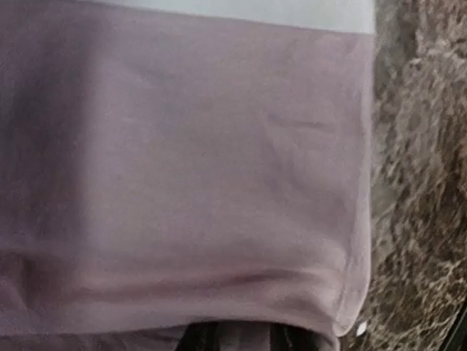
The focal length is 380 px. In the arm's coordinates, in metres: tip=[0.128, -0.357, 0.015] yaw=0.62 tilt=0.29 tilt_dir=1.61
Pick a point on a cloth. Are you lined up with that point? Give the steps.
Cloth: at (133, 34)
Going straight down, the gripper lands at: (244, 321)
Error right in the picture ≈ -0.022 m
Error up in the picture ≈ 0.075 m
Picture right, in the arm's axes = (cos(yaw), sin(yaw)) = (cos(0.62), sin(0.62)) = (0.814, 0.581)
Picture up, in the arm's axes = (-sin(yaw), cos(yaw)) = (-0.581, 0.814)
Move = error right · picture right + error up · picture up = -0.022 · (0.814, 0.581) + 0.075 · (-0.581, 0.814) = (-0.061, 0.048) m
Goal = tip + move = (0.128, -0.357) + (-0.061, 0.048) = (0.067, -0.309) m
Length of the move = √((-0.061)² + 0.048²) = 0.078 m
Lined up (within 0.02 m)? 0.078 ≥ 0.02, so no
